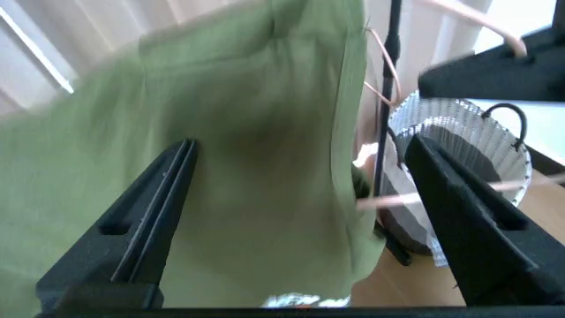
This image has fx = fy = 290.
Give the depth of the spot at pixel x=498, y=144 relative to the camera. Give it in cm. 82.4 centimeters.
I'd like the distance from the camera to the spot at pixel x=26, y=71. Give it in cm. 53.2 centimeters.
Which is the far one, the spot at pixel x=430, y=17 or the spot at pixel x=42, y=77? The spot at pixel x=430, y=17.
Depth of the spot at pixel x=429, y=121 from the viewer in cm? 102.8 centimeters.
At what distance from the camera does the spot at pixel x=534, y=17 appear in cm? 98.7 centimeters.
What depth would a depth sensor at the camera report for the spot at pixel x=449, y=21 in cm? 100.5 centimeters.
